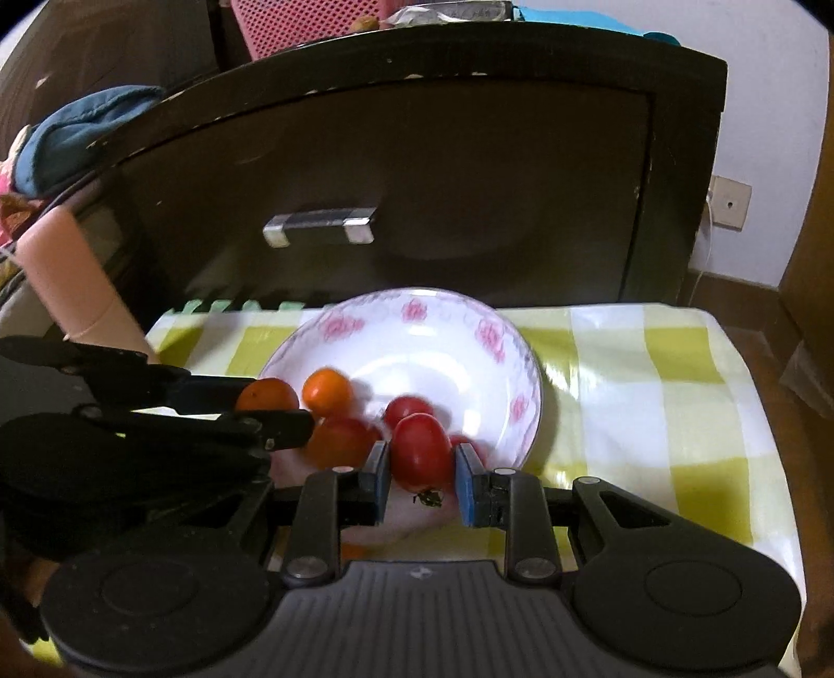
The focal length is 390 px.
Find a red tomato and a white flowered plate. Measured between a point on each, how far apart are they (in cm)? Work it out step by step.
Red tomato: at (421, 450), depth ~ 13.9 cm
White flowered plate: at (441, 347), depth ~ 28.0 cm
Gap in the image plane ~ 4.6 cm
Depth gap = 28.0 - 13.9 = 14.1 cm
Total distance = sqrt(gap in the image plane**2 + depth gap**2) = sqrt(4.6**2 + 14.1**2) = 14.8 cm
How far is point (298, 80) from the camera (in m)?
0.197
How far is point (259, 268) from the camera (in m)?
0.333
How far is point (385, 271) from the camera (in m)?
0.307
